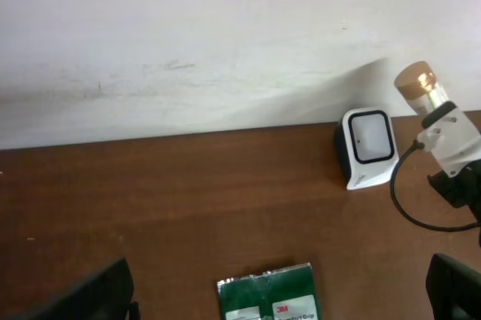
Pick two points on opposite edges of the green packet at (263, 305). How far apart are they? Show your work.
Actual span ~ 14.0 cm
Opposite edges: (222, 312), (317, 297)
Span in the image = sqrt((317 - 222)**2 + (312 - 297)**2) = 96 px
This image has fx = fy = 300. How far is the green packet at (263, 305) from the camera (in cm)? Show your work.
Distance = focal length * actual span / span in the image = 300 * 14.0 / 96 = 43.8 cm
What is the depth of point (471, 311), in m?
0.074
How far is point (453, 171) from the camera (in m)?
0.363
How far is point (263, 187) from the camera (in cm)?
52.2
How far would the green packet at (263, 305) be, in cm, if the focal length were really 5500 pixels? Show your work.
Distance = focal length * actual span / span in the image = 5500 * 14.0 / 96 = 802.1 cm
